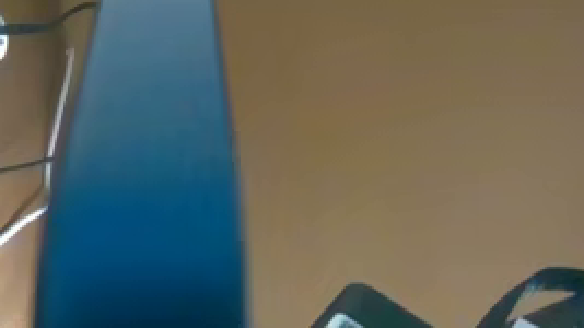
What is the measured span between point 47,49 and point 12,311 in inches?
12.83

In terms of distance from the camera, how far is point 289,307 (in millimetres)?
1072

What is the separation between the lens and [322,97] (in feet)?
3.177

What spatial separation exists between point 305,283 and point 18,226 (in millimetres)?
452

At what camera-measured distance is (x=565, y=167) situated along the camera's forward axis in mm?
1002

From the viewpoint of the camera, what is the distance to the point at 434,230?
103.2 centimetres

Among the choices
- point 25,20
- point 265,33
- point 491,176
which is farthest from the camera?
point 491,176

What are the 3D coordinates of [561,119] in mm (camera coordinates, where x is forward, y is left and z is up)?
(981, -339, 58)

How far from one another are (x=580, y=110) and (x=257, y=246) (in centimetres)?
46.1

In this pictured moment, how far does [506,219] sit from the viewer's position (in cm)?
102.7

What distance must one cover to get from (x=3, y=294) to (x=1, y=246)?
0.053 m

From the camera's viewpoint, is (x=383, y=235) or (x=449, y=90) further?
(x=383, y=235)

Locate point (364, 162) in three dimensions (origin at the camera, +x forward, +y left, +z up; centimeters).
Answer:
(99.9, -9.3, 0.2)

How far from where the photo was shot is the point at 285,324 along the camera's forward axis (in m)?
1.083

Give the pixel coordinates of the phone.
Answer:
(138, 191)

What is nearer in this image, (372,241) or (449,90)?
(449,90)

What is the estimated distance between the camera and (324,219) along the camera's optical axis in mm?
1026

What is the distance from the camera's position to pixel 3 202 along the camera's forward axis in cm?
71.3
